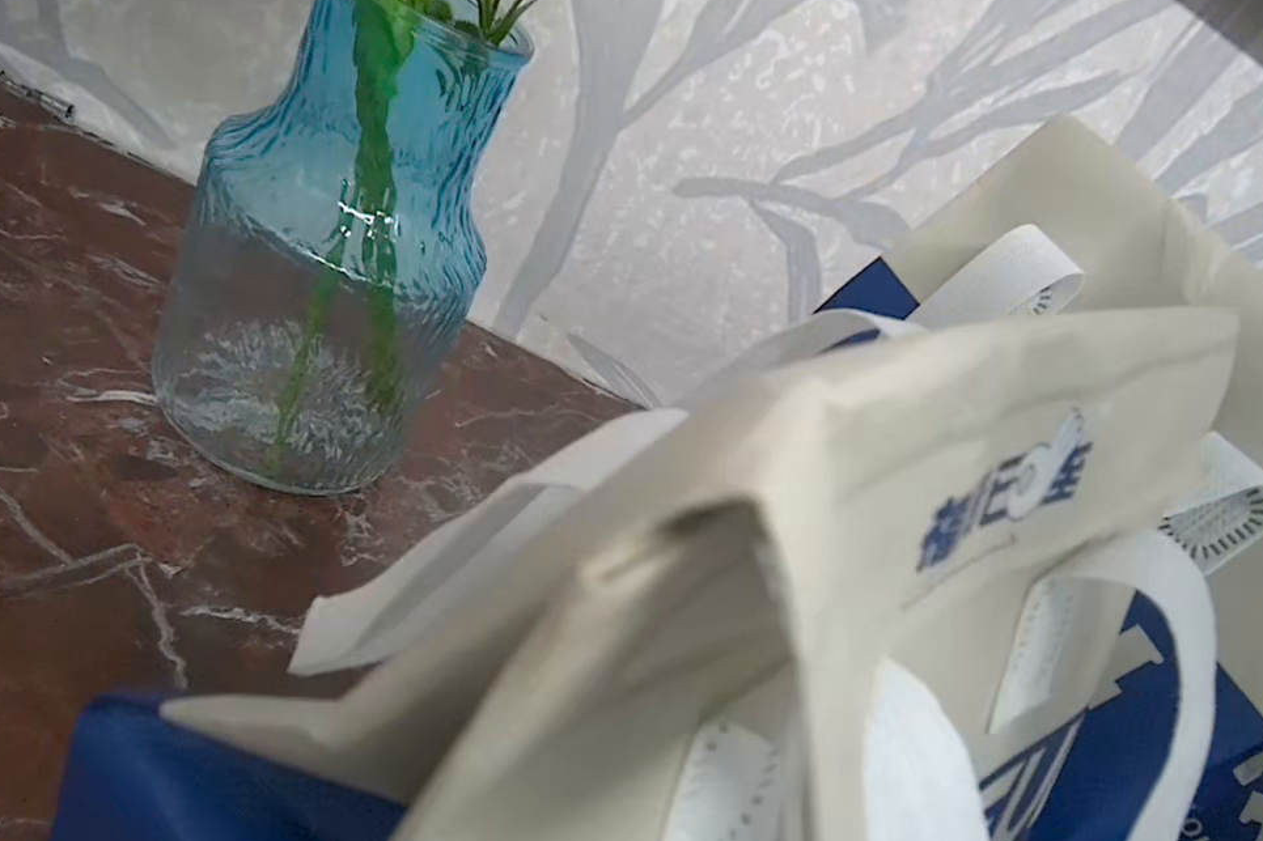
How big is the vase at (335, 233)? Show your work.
Real size ≈ 19.0 cm
Edges: (221, 464), (441, 20)
Apparent size = √((441 - 221)² + (464 - 20)²) = 496 px
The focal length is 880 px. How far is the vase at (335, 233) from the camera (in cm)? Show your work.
Distance from the camera = focal length · real size / apparent size = 880 · 19.0 / 496 = 33.7 cm
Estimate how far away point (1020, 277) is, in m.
0.294
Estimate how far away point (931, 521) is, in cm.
9.6
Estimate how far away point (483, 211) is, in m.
0.585
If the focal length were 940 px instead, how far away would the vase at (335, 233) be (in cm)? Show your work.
Distance from the camera = focal length · real size / apparent size = 940 · 19.0 / 496 = 36.0 cm
